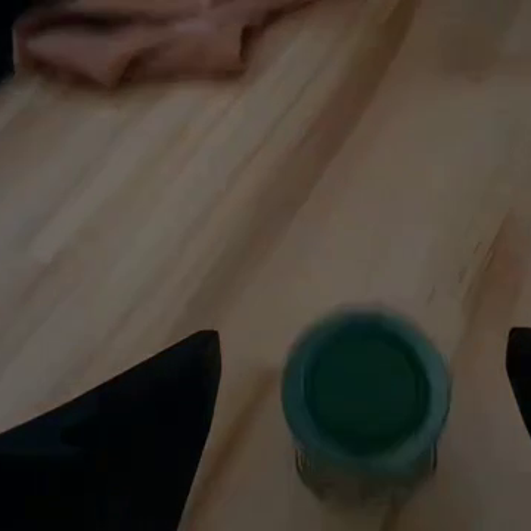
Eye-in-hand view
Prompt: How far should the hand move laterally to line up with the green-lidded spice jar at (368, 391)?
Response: 0.2 centimetres right

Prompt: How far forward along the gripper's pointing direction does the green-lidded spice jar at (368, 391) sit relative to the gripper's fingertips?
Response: Roughly 1.3 centimetres

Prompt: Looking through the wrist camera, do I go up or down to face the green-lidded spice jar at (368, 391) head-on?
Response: Down

